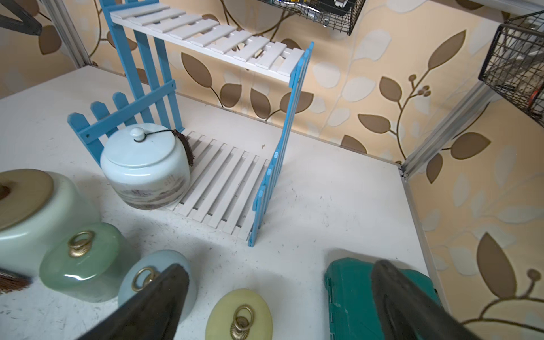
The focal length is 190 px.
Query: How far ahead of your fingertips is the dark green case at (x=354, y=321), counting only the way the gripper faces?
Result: Around 0.095 m.
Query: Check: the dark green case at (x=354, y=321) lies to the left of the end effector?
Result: No.
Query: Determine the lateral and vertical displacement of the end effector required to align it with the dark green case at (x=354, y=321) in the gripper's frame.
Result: Right 0.114 m, down 0.231 m.
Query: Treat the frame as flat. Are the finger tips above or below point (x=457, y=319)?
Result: Above.
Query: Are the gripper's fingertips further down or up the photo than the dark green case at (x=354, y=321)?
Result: Up.
